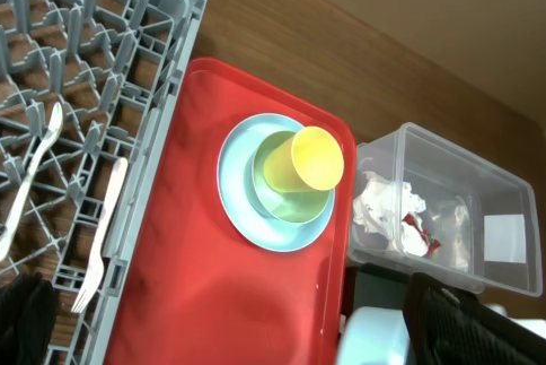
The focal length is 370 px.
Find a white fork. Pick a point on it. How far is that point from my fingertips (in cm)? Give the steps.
Where the fingertips would meet: at (226, 291), depth ≈ 9.5 cm
White fork: at (95, 272), depth ≈ 35.3 cm
Forward = object depth − fingertip depth = 35.3 − 9.5 = 25.8 cm
Right of the fingertips ≈ -12.9 cm
Down from the fingertips ≈ 7.3 cm
Straight-line distance = √(forward² + right² + down²) = √(25.8² + (-12.9)² + 7.3²) = 29.8 cm
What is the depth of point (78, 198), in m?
0.374
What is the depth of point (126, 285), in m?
0.389
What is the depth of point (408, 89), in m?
0.683
